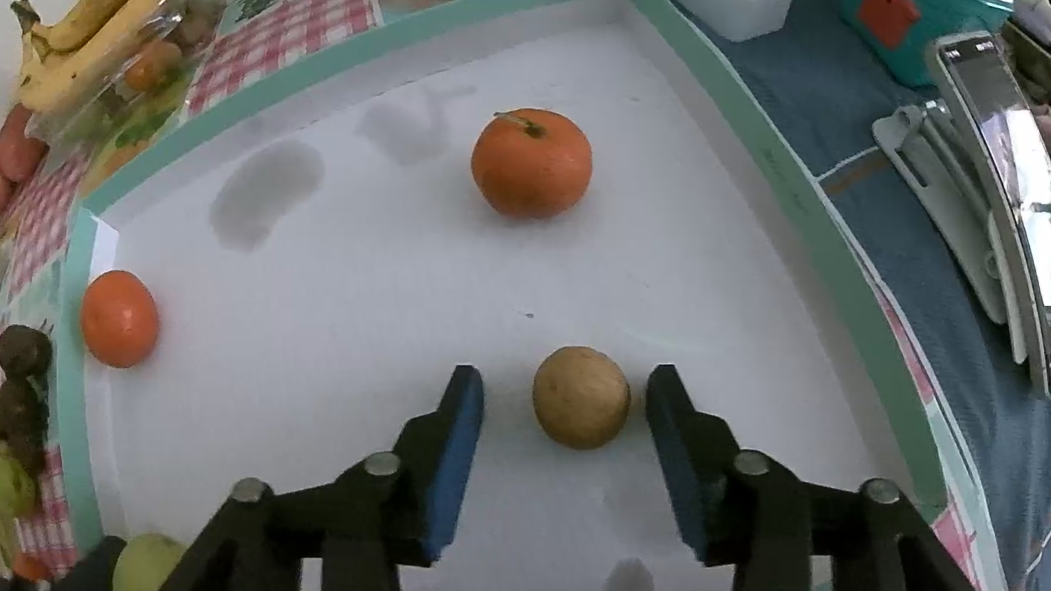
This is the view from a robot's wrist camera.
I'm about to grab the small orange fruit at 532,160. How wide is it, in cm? 4
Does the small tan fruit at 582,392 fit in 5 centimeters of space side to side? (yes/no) yes
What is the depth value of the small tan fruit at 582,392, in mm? 104
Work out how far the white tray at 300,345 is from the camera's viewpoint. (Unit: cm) 13
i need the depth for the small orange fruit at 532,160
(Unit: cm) 13
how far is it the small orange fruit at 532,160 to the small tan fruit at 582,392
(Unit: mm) 65
